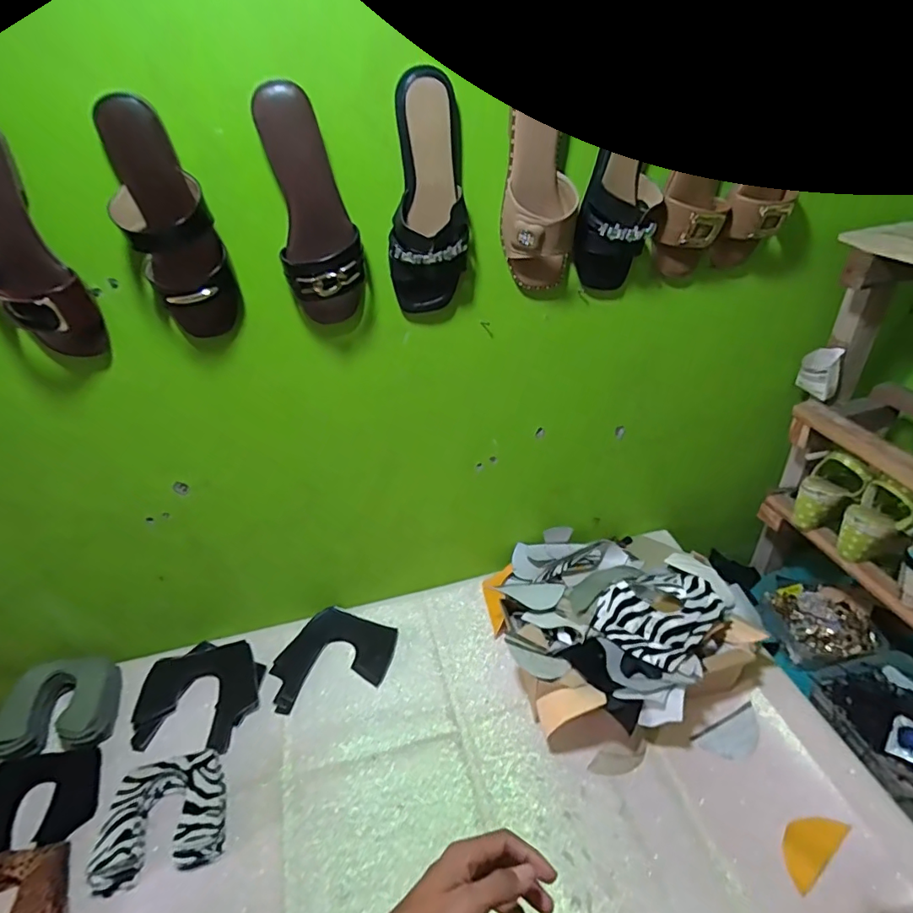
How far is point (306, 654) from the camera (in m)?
0.876
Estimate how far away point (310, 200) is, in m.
0.548
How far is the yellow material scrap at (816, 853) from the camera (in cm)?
64.1
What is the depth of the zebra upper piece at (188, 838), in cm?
70.0
